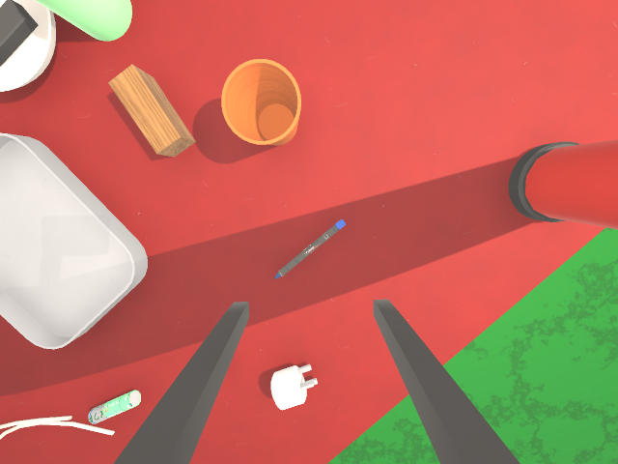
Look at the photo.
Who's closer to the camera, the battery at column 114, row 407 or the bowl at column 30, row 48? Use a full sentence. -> Depth-wise, of the battery at column 114, row 407 and the bowl at column 30, row 48, the nearer is the bowl.
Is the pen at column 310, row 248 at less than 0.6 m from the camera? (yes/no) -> yes
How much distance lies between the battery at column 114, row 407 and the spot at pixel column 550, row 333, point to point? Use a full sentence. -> From the battery at column 114, row 407 to the spot at pixel column 550, row 333 it is 1.331 m.
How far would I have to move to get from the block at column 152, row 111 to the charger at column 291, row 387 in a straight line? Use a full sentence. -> In the real scene, the block at column 152, row 111 and the charger at column 291, row 387 are separated by 0.355 m, point to point.
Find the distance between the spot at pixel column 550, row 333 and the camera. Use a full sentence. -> The estimated depth of the spot at pixel column 550, row 333 from the camera is 1.036 m.
